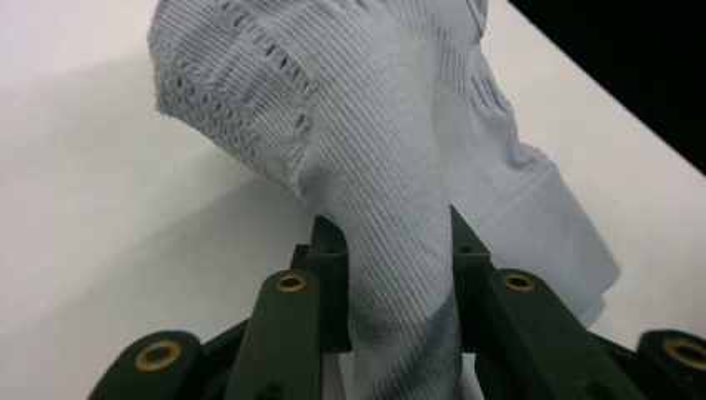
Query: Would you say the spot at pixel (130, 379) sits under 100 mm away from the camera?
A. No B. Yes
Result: B.
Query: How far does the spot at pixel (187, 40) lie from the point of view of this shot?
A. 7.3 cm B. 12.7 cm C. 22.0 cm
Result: A.
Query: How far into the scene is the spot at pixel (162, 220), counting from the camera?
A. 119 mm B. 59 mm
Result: A.
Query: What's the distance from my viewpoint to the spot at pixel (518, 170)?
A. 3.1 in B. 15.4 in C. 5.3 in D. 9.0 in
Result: C.
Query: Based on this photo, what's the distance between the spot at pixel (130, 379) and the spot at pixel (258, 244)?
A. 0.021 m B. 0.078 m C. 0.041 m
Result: B.
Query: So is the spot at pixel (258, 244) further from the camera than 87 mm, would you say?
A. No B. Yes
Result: B.
